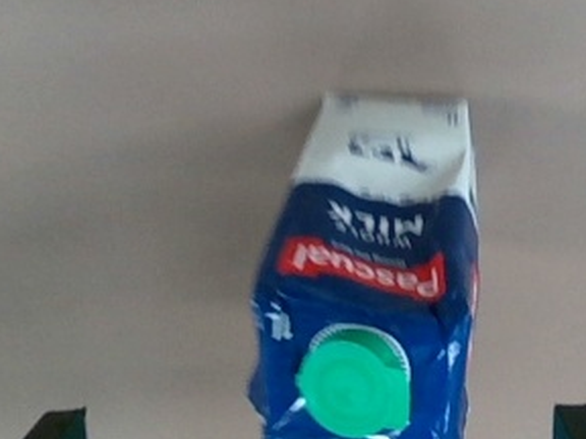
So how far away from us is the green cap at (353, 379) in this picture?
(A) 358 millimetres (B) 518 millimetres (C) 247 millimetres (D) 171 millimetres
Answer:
C
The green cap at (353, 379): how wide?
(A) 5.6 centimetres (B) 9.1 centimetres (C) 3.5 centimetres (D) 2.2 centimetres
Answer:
C
